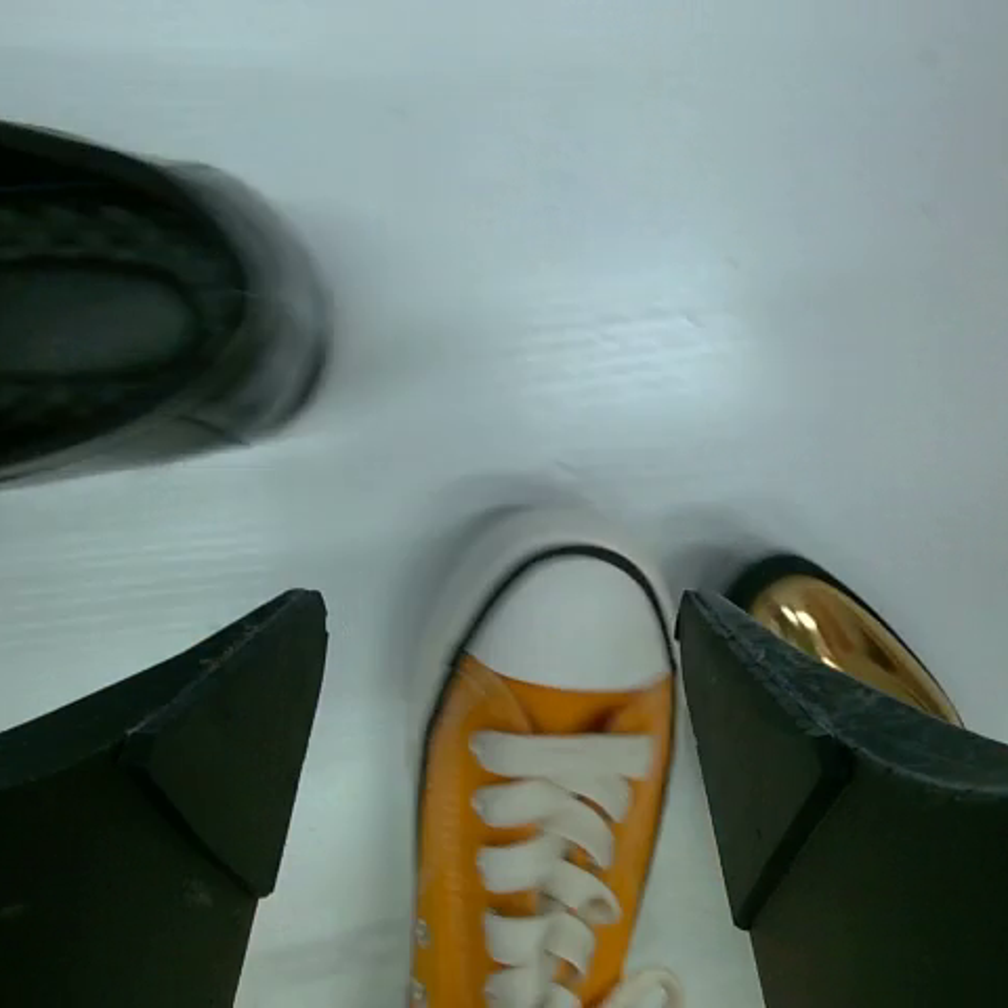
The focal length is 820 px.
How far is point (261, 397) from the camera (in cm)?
20.1
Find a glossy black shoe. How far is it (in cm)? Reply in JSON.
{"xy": [72, 305], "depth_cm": 20.7}
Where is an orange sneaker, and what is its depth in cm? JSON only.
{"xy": [549, 698], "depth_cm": 23.6}
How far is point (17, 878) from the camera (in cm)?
6.0
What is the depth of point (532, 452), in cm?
27.0
